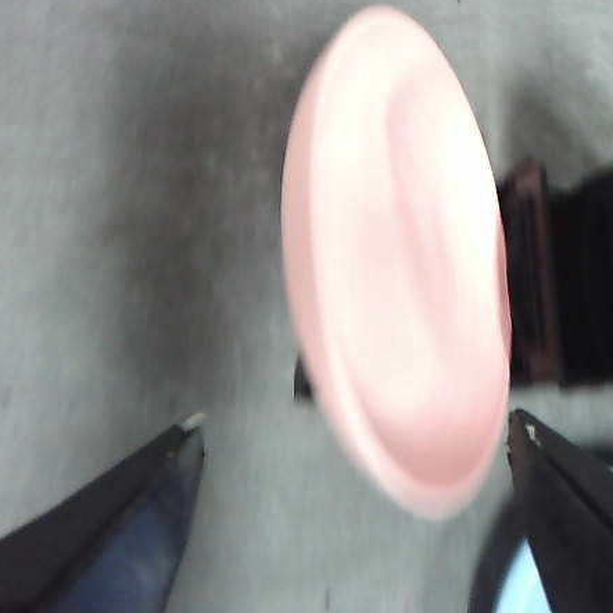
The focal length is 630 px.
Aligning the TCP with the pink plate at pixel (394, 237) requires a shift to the right.
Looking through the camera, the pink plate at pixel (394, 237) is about 10.6 inches away.
